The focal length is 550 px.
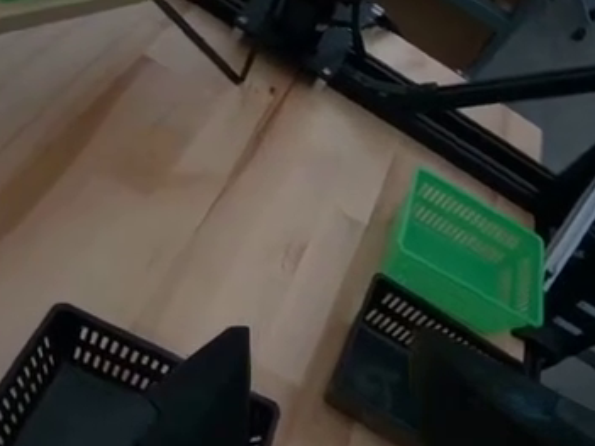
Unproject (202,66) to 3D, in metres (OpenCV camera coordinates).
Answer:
(-0.098, -0.161, 0.577)

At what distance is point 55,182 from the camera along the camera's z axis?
430 millimetres

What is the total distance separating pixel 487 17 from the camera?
2.18 meters

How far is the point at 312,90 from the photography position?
0.63m

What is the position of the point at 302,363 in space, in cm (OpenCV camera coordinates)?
(0.4, 11.2, 43.2)

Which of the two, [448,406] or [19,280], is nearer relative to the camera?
[448,406]

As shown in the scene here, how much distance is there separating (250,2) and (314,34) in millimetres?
88

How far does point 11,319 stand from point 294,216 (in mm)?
255

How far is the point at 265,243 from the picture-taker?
0.48 metres

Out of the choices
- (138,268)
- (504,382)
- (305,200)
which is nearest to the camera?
(504,382)

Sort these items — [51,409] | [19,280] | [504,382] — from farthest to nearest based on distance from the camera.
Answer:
1. [19,280]
2. [51,409]
3. [504,382]

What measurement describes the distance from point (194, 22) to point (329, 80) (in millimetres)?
162

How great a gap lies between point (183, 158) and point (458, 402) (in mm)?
444

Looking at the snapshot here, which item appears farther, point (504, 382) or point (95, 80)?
point (95, 80)

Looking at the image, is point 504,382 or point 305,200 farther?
point 305,200

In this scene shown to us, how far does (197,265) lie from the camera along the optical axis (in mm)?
442

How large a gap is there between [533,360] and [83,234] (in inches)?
17.17

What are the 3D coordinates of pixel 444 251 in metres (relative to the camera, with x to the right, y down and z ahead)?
(0.153, 0.030, 0.574)

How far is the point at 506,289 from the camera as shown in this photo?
0.56 metres

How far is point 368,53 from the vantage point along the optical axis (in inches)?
28.32

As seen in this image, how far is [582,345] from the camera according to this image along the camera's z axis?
2.554ft

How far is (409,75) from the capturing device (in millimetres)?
733

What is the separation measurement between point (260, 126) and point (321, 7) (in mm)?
149
